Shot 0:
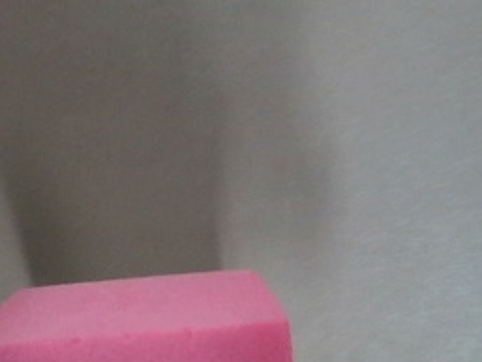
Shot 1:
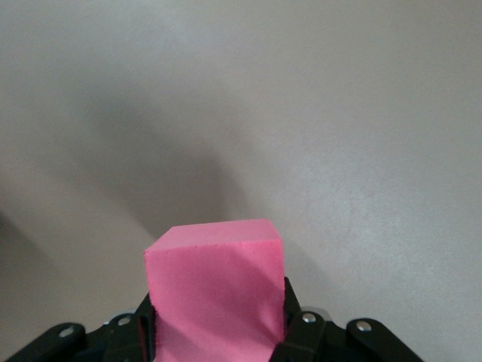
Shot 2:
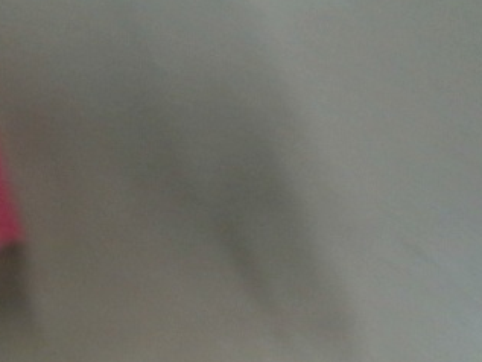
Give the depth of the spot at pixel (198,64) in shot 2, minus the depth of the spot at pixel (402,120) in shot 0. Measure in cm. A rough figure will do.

4 centimeters

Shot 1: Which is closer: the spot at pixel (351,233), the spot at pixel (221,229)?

The spot at pixel (221,229)

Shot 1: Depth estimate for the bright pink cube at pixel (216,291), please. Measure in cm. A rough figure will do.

12 centimeters

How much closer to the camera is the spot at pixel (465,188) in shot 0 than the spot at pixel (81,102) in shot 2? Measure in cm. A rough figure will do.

4 centimeters

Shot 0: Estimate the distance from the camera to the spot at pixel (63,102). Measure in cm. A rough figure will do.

23 centimeters

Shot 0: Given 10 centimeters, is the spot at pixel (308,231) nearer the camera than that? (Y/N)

N

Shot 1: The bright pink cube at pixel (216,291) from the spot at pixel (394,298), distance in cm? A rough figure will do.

20 centimeters

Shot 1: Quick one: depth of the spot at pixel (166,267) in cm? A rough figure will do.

12 centimeters

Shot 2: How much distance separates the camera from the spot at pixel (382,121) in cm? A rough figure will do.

25 centimeters

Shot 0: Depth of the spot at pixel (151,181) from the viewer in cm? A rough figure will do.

23 centimeters

